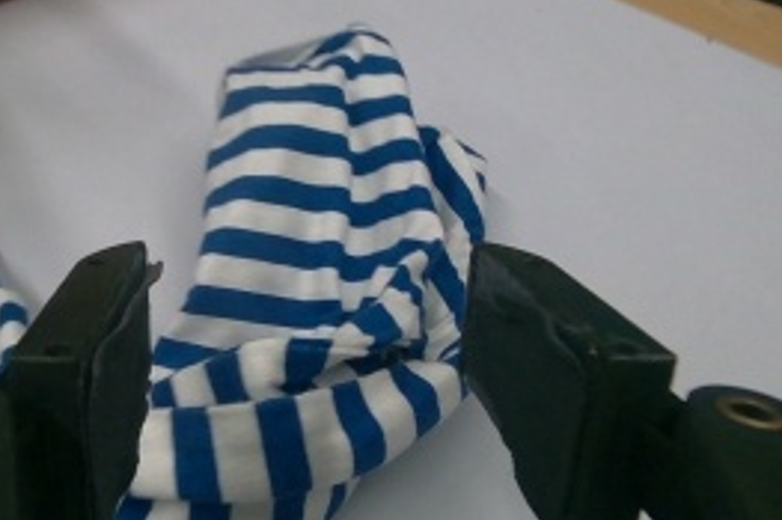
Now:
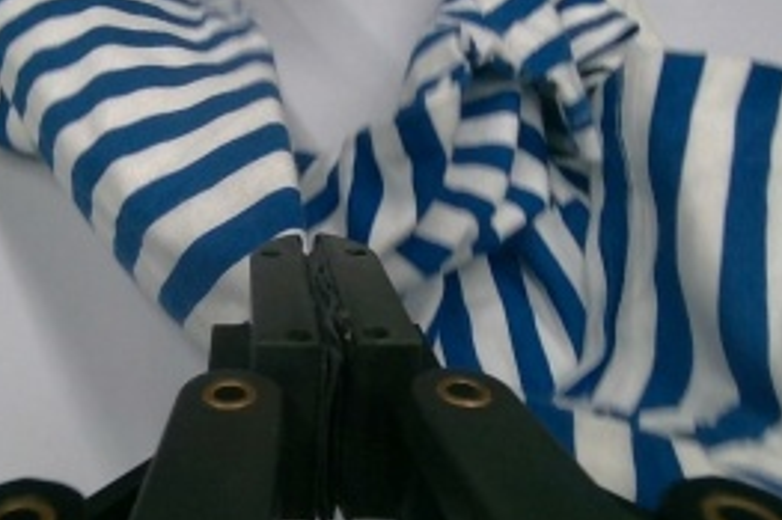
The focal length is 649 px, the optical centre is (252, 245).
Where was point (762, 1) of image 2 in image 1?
[589, 182]
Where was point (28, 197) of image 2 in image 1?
out of view
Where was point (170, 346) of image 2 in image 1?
out of view
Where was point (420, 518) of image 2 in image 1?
on the gripper
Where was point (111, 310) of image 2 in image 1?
out of view
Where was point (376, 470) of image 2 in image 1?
on the gripper
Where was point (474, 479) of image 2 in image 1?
on the gripper
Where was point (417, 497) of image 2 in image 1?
on the gripper
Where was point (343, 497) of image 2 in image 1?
on the gripper
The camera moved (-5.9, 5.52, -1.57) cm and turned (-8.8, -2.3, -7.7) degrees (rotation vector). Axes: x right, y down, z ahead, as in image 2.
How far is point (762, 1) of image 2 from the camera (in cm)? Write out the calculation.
Match in image 1: (589, 182)
Lens distortion: small
Corrected for the turn = (589, 182) rotated by (8.8, 2.3, 7.7) degrees = (643, 127)
Shift in y = 127 - 1 = 126 px
Pixels from centre = 127 - 245 = -118 px
Depth = (focal length * move down - pixels from centre * move ahead) / shift = (649 * 5.52 - (-118) * (-1.57)) / 126 = (3582.48 - 185.26) / 126 = 3397.22 / 126 = 27.0 cm
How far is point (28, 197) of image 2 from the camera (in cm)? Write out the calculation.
Match in image 1: out of view, so can't triangulate
Depth ≈ 20.6 cm
